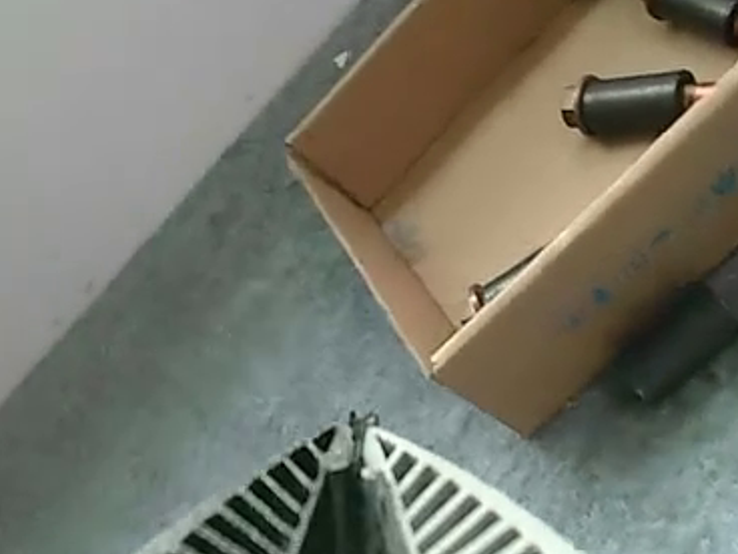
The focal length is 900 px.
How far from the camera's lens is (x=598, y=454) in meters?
0.256

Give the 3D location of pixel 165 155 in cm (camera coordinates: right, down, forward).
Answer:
(-10.9, -6.5, 49.4)

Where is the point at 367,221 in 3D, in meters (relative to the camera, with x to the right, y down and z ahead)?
(0.000, -0.021, 0.350)

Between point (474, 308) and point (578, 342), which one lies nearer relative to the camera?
point (578, 342)

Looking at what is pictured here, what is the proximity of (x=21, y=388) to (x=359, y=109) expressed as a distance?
0.301 m

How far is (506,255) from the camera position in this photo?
0.314 metres

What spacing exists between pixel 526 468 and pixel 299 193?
203mm

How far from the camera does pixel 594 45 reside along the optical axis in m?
0.333

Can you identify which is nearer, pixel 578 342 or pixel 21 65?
pixel 578 342

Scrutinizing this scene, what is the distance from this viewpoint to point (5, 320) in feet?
1.688

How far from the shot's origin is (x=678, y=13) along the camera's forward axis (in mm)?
301

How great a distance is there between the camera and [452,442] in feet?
0.968

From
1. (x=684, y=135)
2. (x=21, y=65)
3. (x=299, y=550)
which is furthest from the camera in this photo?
(x=21, y=65)

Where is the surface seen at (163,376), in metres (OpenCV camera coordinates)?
(-0.098, 0.047, 0.435)

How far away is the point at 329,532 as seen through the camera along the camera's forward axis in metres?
0.116

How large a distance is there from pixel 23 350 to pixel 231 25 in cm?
22.1

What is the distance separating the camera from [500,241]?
12.58 inches

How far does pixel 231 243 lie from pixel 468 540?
35.8 cm

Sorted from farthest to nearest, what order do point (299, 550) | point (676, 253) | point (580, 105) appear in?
point (580, 105)
point (676, 253)
point (299, 550)

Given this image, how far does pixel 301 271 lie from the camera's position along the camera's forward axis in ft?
1.306

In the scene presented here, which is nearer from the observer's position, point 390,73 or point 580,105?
point 580,105

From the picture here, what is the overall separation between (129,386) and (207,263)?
71mm

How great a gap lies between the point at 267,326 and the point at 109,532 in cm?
11.6
